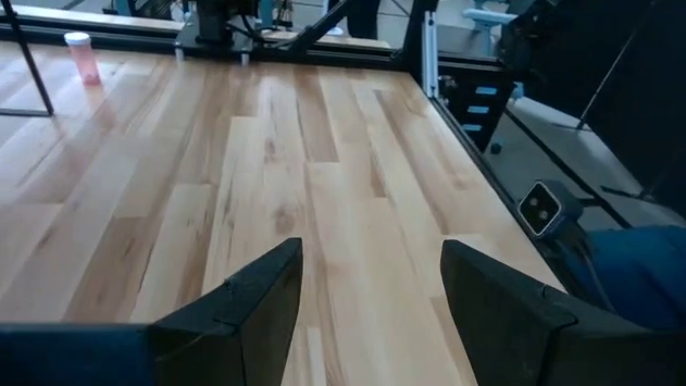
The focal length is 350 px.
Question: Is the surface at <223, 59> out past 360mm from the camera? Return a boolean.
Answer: true

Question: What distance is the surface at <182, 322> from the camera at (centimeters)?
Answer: 5.8cm

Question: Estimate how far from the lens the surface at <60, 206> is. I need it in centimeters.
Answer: 31.5cm

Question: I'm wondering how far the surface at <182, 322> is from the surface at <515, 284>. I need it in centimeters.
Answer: 6.6cm

